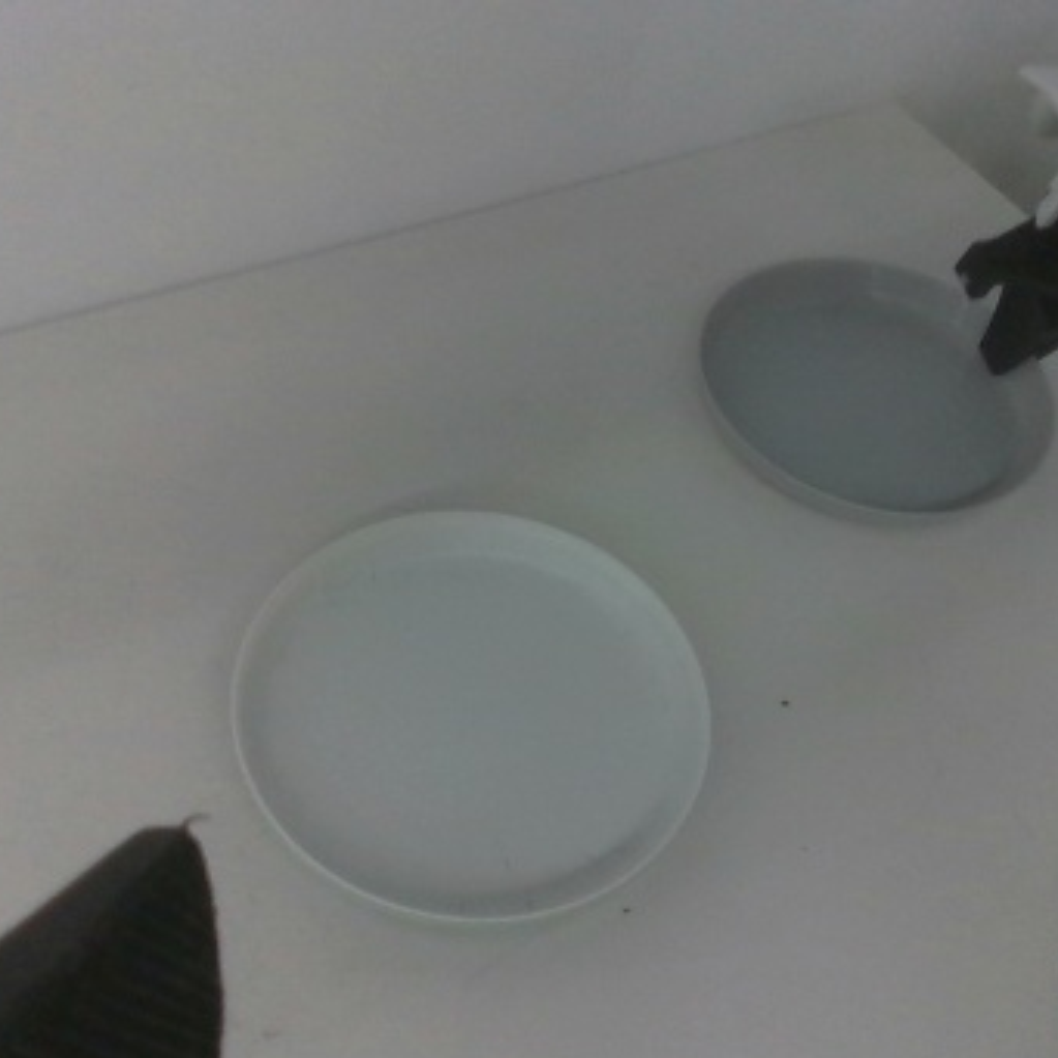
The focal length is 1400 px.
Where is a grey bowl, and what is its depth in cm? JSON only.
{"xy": [879, 392], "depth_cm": 75.5}
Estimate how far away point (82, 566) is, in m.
0.60
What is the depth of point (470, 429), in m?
0.70
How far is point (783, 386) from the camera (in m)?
0.75
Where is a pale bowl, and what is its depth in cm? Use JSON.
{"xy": [470, 712], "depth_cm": 58.2}
